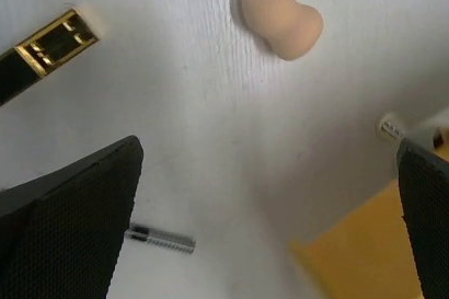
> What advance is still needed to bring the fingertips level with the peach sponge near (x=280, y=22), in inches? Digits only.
5.4
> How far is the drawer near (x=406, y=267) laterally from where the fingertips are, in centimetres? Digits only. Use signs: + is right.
5.9
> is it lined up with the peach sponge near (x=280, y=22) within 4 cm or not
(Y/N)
N
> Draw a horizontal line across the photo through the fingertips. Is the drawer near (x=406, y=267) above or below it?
below
